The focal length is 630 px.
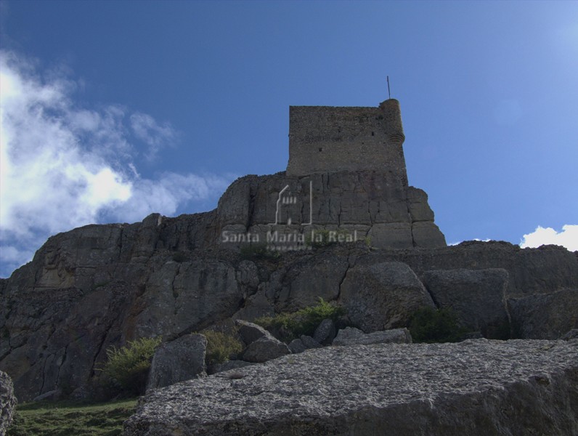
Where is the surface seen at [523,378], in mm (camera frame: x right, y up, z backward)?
(2461, -1685, -6559)

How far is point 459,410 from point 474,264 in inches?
677

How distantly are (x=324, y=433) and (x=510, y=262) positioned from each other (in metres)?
18.2

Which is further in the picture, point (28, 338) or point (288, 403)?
point (28, 338)

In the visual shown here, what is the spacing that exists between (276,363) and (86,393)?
7814 millimetres

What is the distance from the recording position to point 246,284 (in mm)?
22766

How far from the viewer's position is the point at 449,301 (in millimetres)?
13406

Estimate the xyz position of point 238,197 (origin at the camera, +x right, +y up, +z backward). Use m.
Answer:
(-2.63, 1.08, -32.66)

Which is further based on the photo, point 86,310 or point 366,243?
point 366,243

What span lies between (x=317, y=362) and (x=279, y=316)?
7.85m

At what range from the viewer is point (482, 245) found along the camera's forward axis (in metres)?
23.9

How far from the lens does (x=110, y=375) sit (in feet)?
44.8

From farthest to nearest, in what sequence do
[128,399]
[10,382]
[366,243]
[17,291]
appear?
[17,291] > [366,243] > [128,399] > [10,382]

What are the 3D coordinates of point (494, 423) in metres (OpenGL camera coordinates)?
(2.00, -2.00, -6.09)

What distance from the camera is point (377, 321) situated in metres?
13.2

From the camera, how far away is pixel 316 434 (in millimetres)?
5910

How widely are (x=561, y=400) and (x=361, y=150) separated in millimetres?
29175

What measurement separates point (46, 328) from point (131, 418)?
62.6 ft

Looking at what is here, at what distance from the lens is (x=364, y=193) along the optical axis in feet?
106

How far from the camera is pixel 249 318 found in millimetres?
20578

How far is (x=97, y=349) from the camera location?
21.8 meters

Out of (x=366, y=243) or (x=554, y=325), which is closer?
(x=554, y=325)

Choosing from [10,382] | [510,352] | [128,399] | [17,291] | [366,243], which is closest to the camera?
[510,352]
